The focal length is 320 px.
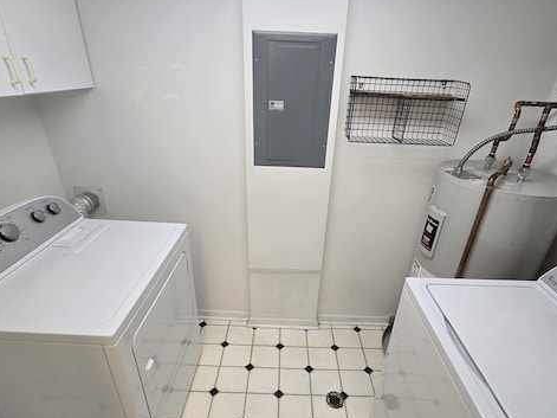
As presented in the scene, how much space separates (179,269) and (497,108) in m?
1.91

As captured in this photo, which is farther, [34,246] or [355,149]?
[355,149]

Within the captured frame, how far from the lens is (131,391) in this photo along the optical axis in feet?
3.57

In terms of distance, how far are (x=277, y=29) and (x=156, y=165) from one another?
102cm

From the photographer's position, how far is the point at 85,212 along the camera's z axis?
193cm

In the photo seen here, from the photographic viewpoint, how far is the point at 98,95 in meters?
1.81

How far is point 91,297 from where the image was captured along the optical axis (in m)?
1.13

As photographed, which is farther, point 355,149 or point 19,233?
point 355,149

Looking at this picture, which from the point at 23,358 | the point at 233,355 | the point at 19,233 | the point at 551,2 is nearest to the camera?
the point at 23,358

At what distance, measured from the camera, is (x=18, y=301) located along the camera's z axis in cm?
110

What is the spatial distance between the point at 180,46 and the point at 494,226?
1764 millimetres

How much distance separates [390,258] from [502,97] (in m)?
1.11

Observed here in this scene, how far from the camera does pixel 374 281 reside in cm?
224

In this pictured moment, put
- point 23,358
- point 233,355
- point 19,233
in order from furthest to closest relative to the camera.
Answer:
point 233,355 → point 19,233 → point 23,358

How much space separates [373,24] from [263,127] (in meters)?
0.74

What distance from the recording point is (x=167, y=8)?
5.41 ft

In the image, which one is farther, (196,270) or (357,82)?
(196,270)

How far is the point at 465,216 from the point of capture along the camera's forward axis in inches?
58.7

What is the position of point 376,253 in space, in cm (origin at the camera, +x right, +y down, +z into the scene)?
(67, 32, 215)

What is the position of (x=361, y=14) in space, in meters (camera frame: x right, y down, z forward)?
(0.41, -0.95, 1.63)

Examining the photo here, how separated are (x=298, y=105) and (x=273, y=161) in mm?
327

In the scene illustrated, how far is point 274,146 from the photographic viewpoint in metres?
1.80

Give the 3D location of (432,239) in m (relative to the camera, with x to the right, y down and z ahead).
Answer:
(0.82, 0.17, 1.68)
